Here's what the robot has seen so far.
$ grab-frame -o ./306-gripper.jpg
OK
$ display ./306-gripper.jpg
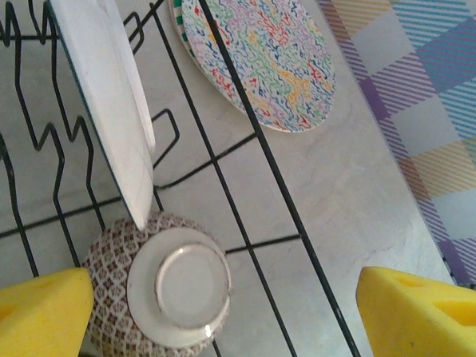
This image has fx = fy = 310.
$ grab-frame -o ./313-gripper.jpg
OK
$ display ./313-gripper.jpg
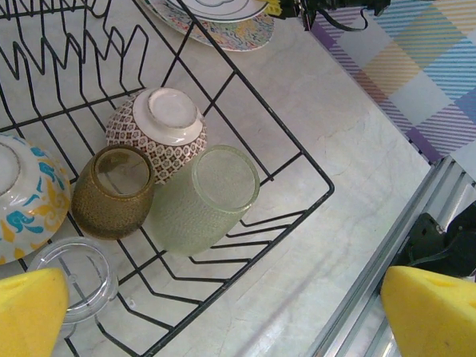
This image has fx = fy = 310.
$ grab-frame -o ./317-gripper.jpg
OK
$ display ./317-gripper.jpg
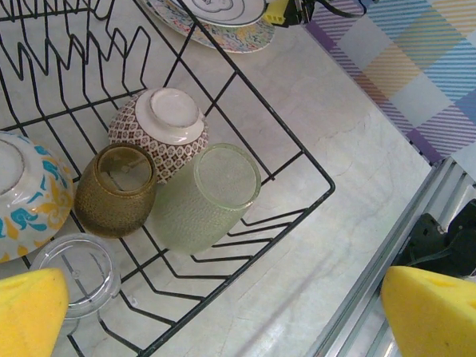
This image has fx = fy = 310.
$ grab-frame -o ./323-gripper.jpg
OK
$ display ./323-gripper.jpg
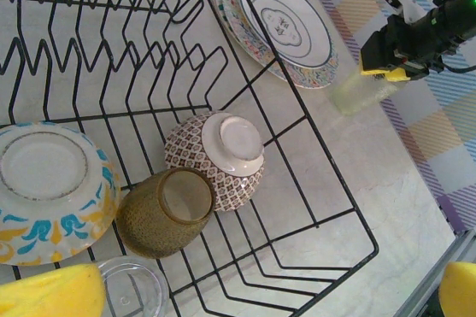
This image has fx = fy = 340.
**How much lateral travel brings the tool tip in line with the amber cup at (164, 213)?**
Approximately 7.8 cm left.

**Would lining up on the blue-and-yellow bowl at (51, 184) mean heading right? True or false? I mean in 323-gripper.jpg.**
False

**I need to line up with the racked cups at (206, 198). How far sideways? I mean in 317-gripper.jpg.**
Close to 1.2 cm left.

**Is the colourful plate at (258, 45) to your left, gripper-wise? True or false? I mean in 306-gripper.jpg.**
False

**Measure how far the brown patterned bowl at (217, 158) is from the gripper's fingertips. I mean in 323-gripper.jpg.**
24.3 cm from the fingertips.

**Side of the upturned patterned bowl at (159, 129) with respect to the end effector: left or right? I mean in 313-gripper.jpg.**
I'm going with left.

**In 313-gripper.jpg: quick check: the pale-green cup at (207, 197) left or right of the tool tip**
Left, no doubt.

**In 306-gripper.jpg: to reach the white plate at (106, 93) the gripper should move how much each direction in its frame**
Move the gripper 4.5 cm left, 4.5 cm up and 5.2 cm forward.

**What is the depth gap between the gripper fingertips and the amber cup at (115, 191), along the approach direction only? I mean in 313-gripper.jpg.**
Approximately 14.3 cm.

